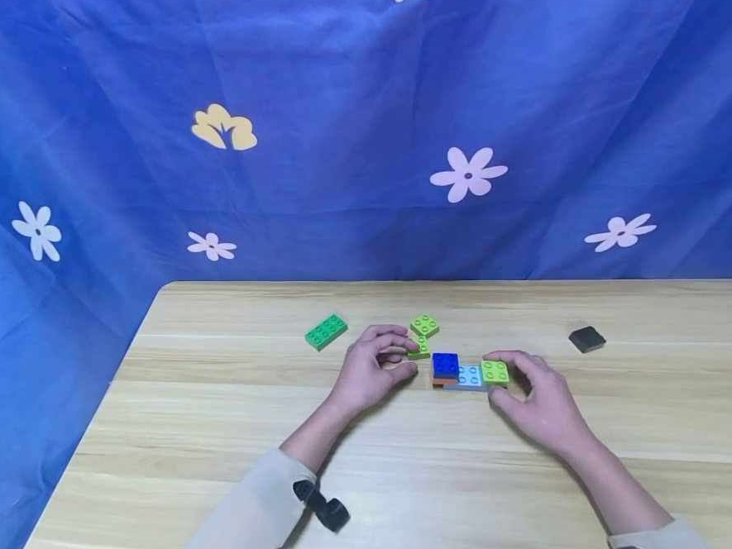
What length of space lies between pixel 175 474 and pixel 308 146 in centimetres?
47.9

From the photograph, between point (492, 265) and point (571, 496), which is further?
point (492, 265)

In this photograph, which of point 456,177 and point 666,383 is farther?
point 666,383

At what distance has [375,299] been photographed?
0.67 metres

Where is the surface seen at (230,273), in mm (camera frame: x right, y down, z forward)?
(-241, -3, 676)

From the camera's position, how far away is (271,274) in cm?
68.2

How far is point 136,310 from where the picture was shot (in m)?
0.64

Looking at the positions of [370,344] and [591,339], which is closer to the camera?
[370,344]

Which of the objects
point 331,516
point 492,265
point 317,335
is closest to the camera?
point 331,516

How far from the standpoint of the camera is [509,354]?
526mm

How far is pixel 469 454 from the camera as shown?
49.6 centimetres

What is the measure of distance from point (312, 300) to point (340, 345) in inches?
4.65

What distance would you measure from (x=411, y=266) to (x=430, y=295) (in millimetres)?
63

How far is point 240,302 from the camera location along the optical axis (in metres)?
0.68

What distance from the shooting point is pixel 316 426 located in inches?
18.19

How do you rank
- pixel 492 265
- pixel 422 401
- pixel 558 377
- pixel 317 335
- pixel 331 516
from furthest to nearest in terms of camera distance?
pixel 492 265 > pixel 317 335 > pixel 422 401 > pixel 558 377 > pixel 331 516

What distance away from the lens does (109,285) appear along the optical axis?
0.57 m

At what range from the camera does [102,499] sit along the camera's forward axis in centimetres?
45.6

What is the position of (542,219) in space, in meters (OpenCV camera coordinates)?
(0.246, -0.086, 0.569)

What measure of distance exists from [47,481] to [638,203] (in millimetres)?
875

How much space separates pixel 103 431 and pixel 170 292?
10.42 inches

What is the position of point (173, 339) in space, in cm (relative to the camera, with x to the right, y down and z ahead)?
(-31.3, 11.8, 61.1)

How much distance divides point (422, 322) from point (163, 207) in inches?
16.81
